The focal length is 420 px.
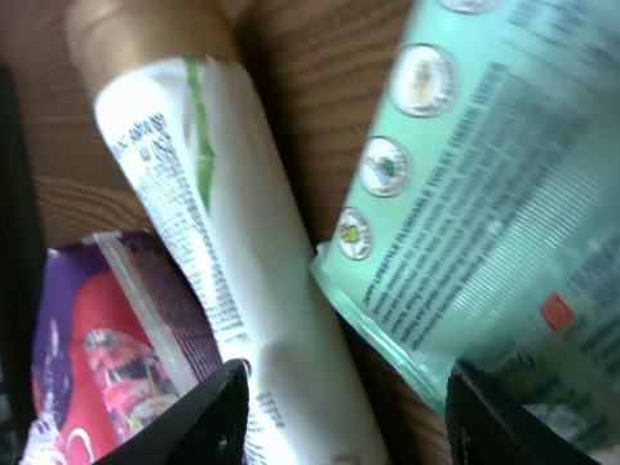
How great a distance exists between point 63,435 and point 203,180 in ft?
0.394

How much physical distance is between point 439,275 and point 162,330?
12.2 centimetres

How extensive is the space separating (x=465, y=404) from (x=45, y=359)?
0.584 ft

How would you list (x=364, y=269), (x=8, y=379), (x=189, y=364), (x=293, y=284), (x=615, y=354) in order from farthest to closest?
(x=8, y=379) > (x=189, y=364) > (x=293, y=284) > (x=364, y=269) > (x=615, y=354)

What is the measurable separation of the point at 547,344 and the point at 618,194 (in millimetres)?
30

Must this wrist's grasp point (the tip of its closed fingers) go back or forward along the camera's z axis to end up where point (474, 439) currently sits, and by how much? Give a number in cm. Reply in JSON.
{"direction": "back", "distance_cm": 2.0}

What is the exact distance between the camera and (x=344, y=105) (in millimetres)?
126

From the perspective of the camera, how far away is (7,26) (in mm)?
360

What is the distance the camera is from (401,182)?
87mm

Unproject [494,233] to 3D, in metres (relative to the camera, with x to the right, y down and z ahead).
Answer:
(0.035, 0.000, 0.076)

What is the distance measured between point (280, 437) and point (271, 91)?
0.361 ft

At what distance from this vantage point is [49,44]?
0.972 feet

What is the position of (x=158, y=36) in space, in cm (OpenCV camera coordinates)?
(-4.2, -5.4, 11.9)

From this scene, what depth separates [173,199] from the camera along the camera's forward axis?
11.7cm

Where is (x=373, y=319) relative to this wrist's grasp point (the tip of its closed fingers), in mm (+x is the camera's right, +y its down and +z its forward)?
(7, -14, 3)

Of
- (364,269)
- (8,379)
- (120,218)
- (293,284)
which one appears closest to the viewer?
(364,269)

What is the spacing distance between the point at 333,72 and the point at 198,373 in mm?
118

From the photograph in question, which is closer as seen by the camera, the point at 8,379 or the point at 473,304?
the point at 473,304

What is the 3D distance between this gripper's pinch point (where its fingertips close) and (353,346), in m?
0.044

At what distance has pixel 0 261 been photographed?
365mm

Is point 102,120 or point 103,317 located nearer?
point 102,120

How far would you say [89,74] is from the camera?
0.410 feet

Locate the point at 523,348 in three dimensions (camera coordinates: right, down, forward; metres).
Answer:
(0.041, 0.022, 0.077)

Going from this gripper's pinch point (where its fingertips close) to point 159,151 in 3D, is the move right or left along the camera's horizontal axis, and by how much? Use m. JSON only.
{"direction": "left", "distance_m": 0.048}

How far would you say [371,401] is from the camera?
13.6 centimetres

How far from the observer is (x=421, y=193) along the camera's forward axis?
84 mm

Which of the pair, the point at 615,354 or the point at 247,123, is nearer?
the point at 615,354
